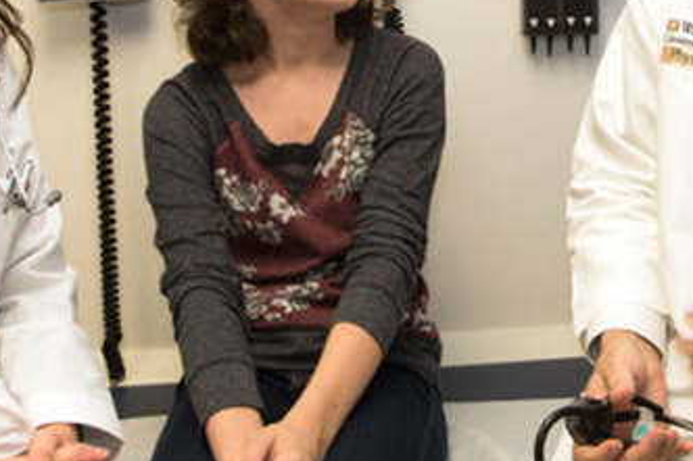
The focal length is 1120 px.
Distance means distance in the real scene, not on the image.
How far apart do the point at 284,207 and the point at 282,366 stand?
24 cm

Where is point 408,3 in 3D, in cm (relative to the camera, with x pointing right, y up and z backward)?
(12, 45, -215)

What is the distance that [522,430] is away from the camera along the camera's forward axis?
1.88 m

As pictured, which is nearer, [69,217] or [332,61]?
[332,61]

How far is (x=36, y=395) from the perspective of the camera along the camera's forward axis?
4.88ft

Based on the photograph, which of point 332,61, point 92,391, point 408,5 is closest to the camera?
point 92,391

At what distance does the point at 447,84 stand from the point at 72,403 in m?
1.04

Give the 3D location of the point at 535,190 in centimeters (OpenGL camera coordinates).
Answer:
(39, 8, -226)

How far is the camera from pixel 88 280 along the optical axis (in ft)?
7.39

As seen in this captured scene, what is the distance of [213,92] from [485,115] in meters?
0.66

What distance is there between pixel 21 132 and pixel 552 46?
1.07 metres

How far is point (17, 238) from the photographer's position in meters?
1.59

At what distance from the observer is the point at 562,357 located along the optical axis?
2.26m

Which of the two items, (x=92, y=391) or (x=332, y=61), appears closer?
(x=92, y=391)

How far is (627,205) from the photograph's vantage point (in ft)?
4.98

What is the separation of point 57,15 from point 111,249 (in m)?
0.46

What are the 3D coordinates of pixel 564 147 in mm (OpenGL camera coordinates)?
(443, 169, -2245)

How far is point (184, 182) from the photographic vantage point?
1.70m

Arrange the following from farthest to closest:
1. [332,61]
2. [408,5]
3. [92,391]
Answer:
[408,5] → [332,61] → [92,391]

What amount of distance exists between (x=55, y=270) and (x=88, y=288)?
648 millimetres

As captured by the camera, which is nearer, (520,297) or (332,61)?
(332,61)

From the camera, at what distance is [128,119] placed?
217 centimetres

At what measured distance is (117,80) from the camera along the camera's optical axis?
2150mm
